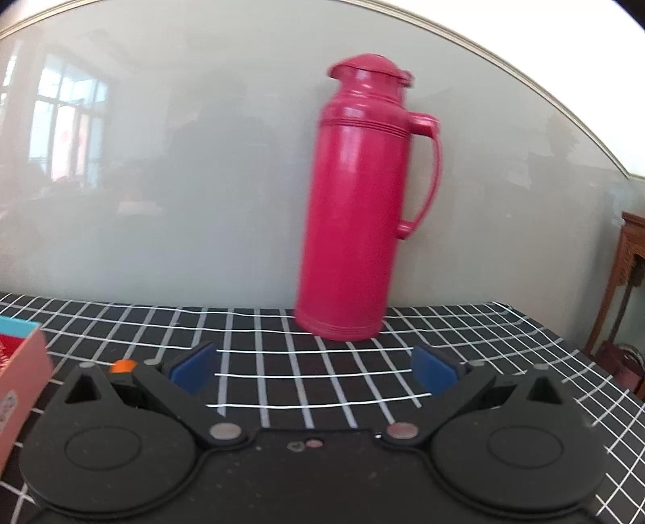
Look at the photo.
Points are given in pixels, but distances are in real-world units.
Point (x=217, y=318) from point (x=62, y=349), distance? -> Looks like 0.224 m.
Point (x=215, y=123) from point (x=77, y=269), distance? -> Looks like 0.330 m.
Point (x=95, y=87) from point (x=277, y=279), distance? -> Looks like 0.454 m.
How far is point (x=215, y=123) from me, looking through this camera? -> The camera is 0.383 m from point (x=215, y=123).
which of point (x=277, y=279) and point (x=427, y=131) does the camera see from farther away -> That would be point (x=277, y=279).
